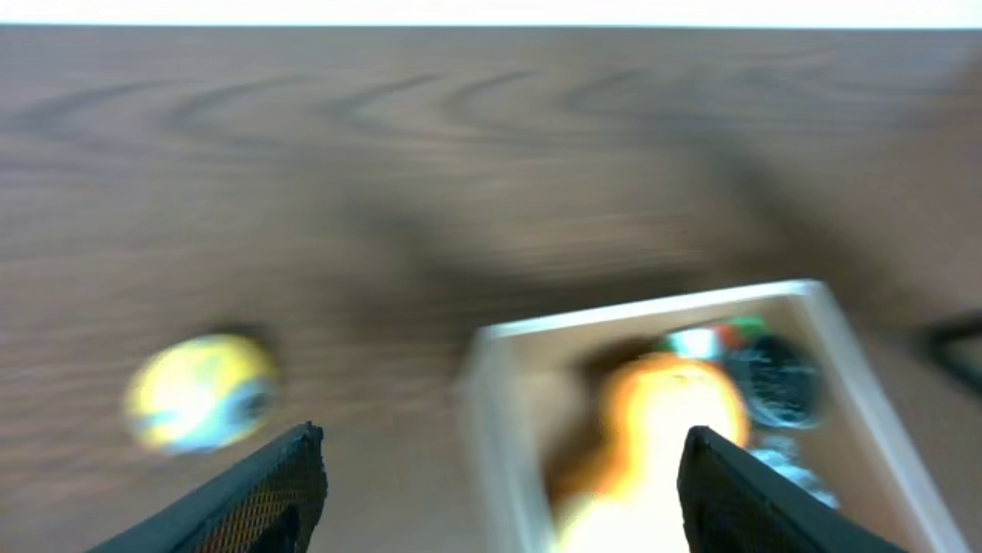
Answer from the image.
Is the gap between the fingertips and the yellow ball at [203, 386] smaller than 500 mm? Yes.
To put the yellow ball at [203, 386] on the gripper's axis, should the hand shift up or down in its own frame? Down.
